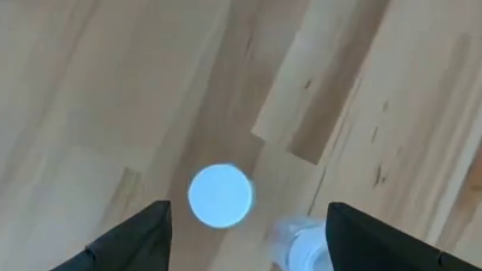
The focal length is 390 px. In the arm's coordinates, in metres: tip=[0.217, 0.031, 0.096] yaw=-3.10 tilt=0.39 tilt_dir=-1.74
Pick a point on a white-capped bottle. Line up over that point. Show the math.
White-capped bottle: pixel (221, 195)
Where the gripper would land: (235, 203)
Error right in the picture: about -0.006 m
Error up in the picture: about 0.003 m
Picture right, in the arm's axes = (cos(yaw), sin(yaw)) = (cos(-3.10), sin(-3.10)) = (-0.999, -0.042)
Picture up, in the arm's axes = (-sin(yaw), cos(yaw)) = (0.042, -0.999)
Move = error right * picture right + error up * picture up = -0.006 * (-0.999, -0.042) + 0.003 * (0.042, -0.999) = (0.006, -0.003) m
New position = tip + move = (0.217, 0.031) + (0.006, -0.003) = (0.223, 0.028) m
Distance to move = sqrt(0.006^2 + (-0.003)^2) = 0.007 m
Lined up before moving (within 0.02 m)? 0.007 < 0.02, so yes
